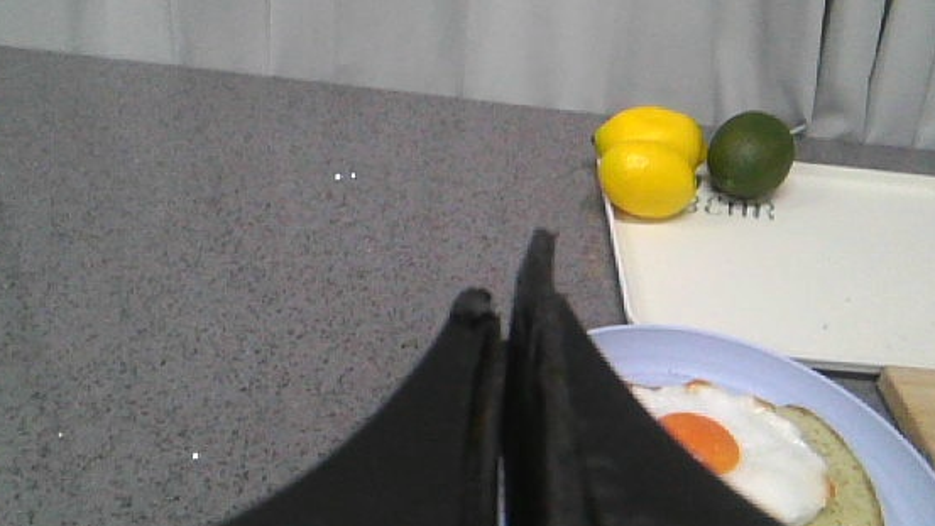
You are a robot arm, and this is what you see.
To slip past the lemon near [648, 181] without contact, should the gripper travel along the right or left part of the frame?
left

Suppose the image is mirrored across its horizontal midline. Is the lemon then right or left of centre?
right

